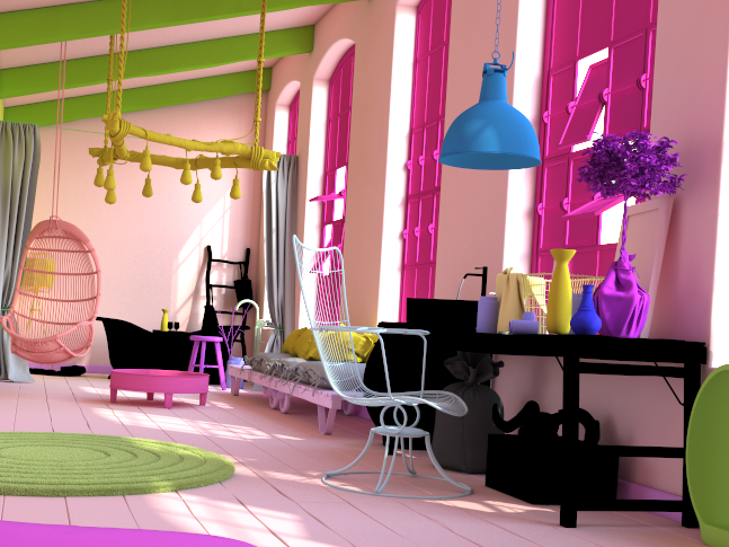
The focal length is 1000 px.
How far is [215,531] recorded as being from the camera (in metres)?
3.65

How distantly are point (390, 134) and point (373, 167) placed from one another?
1.32 ft

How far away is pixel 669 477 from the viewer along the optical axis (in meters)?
4.71

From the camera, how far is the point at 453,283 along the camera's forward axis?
23.6 ft

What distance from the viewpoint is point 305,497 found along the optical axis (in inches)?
177

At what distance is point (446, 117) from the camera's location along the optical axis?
7559mm

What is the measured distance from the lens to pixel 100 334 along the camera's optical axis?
41.3 feet

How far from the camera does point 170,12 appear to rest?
8.80 m

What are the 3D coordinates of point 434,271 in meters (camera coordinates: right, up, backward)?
(0.56, 0.01, -8.12)

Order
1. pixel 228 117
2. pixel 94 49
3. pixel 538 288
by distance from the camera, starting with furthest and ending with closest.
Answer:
pixel 228 117
pixel 94 49
pixel 538 288

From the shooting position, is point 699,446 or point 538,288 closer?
point 699,446

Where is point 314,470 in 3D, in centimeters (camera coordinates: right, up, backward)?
(-27, -107, -538)

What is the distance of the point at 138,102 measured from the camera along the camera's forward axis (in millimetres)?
12684

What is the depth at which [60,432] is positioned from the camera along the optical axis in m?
6.28

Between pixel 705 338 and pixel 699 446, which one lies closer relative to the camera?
pixel 699 446

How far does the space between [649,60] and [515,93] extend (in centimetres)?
116

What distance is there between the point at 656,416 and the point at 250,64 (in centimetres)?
908

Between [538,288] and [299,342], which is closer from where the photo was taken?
[538,288]

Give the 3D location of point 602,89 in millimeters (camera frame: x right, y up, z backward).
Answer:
(1367, 1056, -6007)

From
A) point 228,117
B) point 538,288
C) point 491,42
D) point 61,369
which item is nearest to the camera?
point 538,288

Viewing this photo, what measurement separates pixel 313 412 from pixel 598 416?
407 centimetres

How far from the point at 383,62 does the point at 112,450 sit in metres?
4.96

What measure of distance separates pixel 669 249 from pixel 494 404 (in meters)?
1.25
